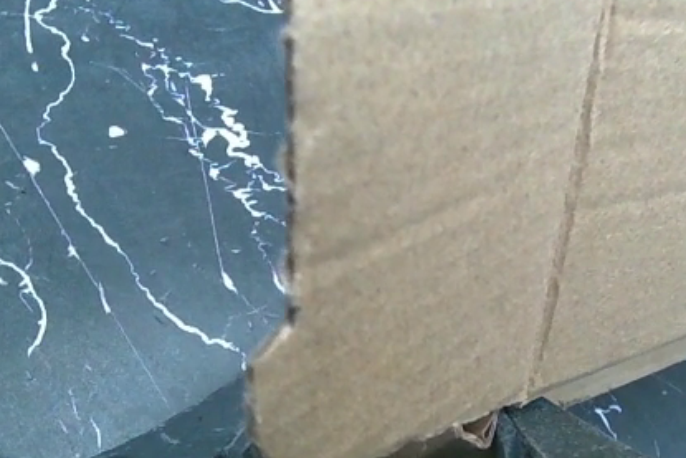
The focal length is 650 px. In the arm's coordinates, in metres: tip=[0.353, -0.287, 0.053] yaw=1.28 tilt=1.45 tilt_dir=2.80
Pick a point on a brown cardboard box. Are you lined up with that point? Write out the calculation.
Brown cardboard box: pixel (610, 108)
Spot straight below the gripper: (383, 352)
Offset right in the image: about -0.002 m
Offset up in the image: about -0.007 m (measured parallel to the ground, though from here the point appears above the landing spot)
Image right, in the arm's axes = (cos(yaw), sin(yaw)) = (cos(1.28), sin(1.28)) = (0.287, 0.958)
Image up, in the arm's axes = (-sin(yaw), cos(yaw)) = (-0.958, 0.287)
Move = offset right * image right + offset up * image up = -0.002 * (0.287, 0.958) + (-0.007) * (-0.958, 0.287) = (0.006, -0.004) m
New position = tip + move = (0.353, -0.287) + (0.006, -0.004) = (0.359, -0.291) m
Length of the move = sqrt(0.006^2 + (-0.004)^2) = 0.007 m
Lined up (within 0.02 m)? 0.007 < 0.02, so yes
